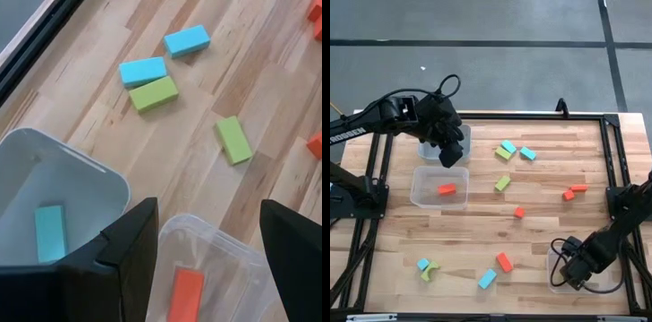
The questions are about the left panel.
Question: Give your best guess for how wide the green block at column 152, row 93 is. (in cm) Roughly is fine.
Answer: About 3 centimeters across.

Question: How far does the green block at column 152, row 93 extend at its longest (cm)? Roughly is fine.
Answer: Around 6 centimeters long.

